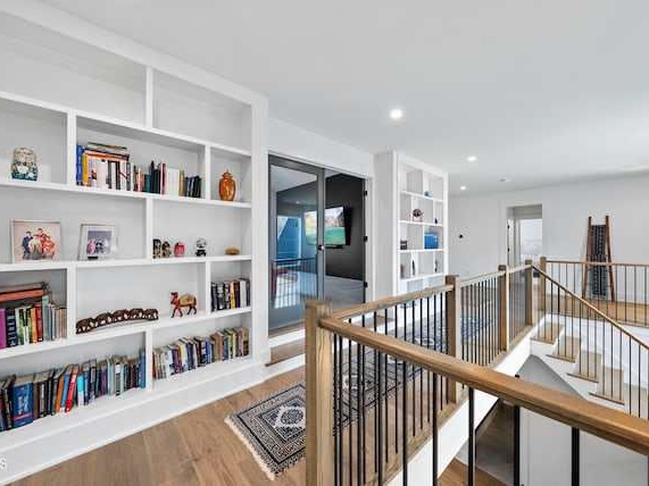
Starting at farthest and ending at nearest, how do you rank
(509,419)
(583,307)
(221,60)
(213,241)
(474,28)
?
(509,419) → (583,307) → (213,241) → (221,60) → (474,28)

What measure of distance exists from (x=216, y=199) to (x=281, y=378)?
1734 mm

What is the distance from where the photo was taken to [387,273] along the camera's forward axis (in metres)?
4.02

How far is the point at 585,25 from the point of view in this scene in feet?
5.46

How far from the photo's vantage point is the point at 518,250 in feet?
25.1

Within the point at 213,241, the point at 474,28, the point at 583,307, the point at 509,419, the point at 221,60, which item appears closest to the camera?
the point at 474,28

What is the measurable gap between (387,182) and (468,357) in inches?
99.9

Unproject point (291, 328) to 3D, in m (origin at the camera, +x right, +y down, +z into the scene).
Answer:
(-0.38, 1.02, 3.32)

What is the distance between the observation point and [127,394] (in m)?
1.96

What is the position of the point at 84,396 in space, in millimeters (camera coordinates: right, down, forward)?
(-1532, 988, 1845)

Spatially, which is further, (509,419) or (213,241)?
(509,419)

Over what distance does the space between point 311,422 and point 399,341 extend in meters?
0.57

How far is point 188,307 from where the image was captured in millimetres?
2359

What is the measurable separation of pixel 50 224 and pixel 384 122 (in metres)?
2.98

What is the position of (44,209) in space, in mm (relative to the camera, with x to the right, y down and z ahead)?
(-1792, -216, 1859)

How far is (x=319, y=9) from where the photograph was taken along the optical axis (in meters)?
1.63

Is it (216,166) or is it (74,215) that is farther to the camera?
(216,166)

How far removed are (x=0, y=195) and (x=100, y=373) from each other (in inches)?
49.2

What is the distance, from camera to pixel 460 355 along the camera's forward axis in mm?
2187

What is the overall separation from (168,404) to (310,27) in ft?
8.96

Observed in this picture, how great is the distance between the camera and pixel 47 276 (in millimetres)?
1909

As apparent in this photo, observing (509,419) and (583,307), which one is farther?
(509,419)

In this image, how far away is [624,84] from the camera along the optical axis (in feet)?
7.40
